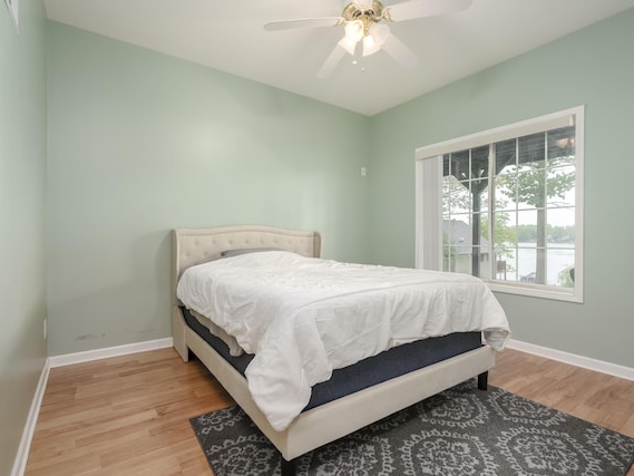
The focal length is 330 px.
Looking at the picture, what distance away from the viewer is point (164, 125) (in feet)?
9.87

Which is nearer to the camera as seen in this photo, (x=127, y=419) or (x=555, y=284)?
(x=127, y=419)

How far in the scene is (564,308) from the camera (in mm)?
2742

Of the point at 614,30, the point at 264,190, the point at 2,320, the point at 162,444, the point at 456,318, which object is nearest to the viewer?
the point at 2,320

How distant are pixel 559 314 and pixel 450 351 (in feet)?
4.91

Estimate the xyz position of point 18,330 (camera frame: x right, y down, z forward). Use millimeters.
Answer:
(-1322, 409, 1448)

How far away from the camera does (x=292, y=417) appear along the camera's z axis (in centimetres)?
122

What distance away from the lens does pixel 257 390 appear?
125 cm

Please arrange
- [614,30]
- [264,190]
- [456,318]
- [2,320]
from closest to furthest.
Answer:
[2,320], [456,318], [614,30], [264,190]

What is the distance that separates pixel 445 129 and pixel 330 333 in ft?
10.1

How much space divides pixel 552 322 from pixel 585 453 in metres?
1.50

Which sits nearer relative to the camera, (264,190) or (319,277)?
(319,277)

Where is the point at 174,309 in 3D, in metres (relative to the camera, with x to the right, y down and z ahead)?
(-1.28, 0.64, 2.92)

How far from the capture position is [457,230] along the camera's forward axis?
371 cm

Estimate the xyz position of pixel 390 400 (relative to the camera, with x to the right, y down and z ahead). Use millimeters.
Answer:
(363, 801, 1607)

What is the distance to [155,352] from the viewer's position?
113 inches

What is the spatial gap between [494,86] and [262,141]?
2.40 meters

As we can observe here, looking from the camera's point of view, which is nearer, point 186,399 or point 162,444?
point 162,444

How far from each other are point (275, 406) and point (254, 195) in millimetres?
2615

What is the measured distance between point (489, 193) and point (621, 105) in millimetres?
1174

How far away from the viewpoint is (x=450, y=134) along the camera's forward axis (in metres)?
3.56

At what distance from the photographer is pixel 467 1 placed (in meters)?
1.74

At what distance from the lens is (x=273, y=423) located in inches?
48.0
